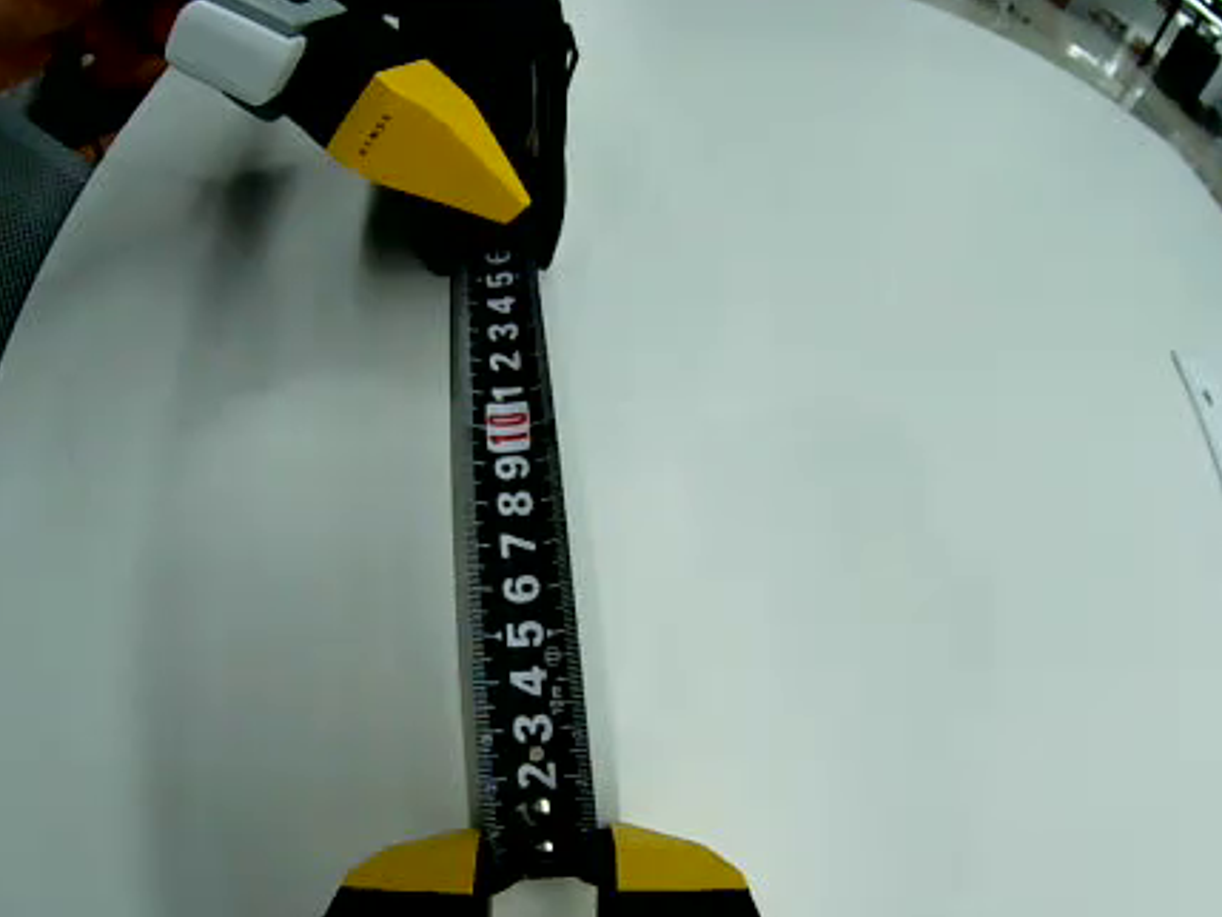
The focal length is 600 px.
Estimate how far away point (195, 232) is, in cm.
17.6
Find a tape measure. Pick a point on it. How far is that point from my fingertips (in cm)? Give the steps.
Where the fingertips would meet: pixel (565, 803), depth: about 12.5 cm
Tape measure: pixel (536, 815), depth: about 10.6 cm
Ahead = object depth - fingertip depth = 10.6 - 12.5 = -1.9 cm
Right of the fingertips: about -0.6 cm
Down from the fingertips: about -0.7 cm
Total distance = sqrt(ahead^2 + right^2 + down^2) = sqrt((-1.9)^2 + (-0.6)^2 + (-0.7)^2) = 2.1 cm
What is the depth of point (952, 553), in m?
0.139
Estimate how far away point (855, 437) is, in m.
0.149
